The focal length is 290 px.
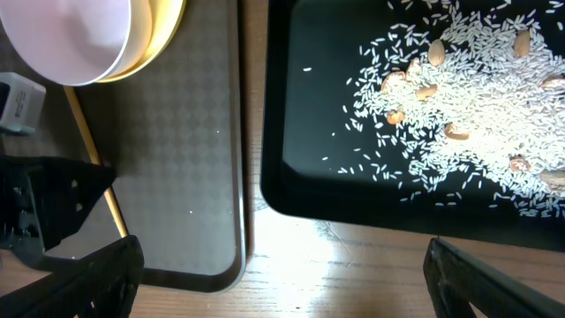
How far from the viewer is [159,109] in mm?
277

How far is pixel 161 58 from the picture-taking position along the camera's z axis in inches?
10.46

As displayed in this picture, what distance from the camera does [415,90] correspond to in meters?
0.230

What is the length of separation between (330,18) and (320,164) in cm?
12.3

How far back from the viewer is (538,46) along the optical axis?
209mm

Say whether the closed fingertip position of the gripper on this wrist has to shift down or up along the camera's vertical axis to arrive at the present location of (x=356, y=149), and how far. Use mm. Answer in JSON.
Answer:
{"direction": "up", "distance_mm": 42}

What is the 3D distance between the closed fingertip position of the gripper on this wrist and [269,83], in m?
0.173

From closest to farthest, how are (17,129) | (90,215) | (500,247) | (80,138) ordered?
(17,129) < (500,247) < (80,138) < (90,215)

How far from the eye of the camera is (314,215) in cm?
24.2

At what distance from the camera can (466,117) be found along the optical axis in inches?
8.94

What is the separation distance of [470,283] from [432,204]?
19.6 centimetres

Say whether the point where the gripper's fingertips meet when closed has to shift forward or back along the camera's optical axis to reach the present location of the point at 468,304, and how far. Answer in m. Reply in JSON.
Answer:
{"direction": "back", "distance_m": 0.017}

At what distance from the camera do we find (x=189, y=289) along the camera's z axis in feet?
1.024

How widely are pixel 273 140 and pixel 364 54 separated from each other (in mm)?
104

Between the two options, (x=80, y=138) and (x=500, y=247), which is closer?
(x=500, y=247)

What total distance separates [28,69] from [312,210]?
320 mm

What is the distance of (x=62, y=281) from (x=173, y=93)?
22.8 centimetres

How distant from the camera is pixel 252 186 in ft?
0.915

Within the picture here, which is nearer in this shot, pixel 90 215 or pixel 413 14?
pixel 413 14

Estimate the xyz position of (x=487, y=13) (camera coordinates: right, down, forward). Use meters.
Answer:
(0.154, -0.107, 0.211)

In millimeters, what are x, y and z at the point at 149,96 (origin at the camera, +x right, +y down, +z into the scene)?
(-126, -59, 276)

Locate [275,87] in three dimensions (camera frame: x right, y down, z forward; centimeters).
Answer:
(-0.3, -6.0, 24.3)

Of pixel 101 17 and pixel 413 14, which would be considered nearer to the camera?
pixel 413 14

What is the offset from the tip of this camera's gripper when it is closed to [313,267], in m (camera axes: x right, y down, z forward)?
(0.034, 0.075, 0.193)

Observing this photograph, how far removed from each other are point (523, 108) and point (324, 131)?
152 mm

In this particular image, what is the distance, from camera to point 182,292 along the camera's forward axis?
32.2cm

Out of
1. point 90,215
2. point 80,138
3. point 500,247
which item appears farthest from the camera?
point 90,215
